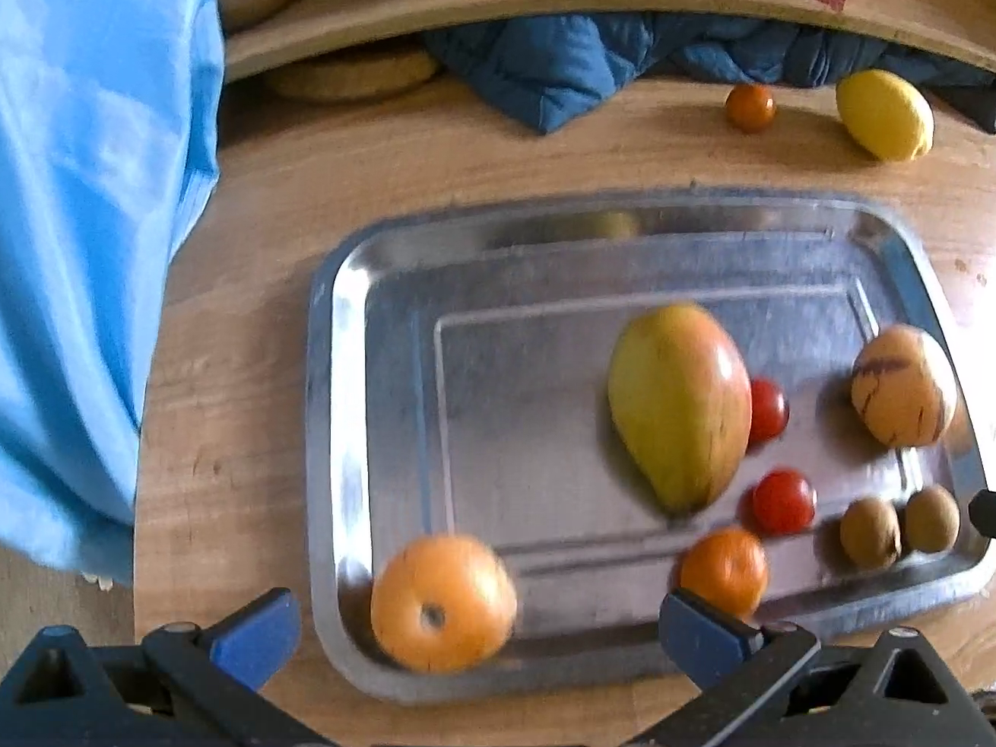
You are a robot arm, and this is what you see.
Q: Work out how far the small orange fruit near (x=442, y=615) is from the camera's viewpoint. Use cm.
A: approximately 17.8 cm
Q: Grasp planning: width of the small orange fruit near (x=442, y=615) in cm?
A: approximately 4.9 cm
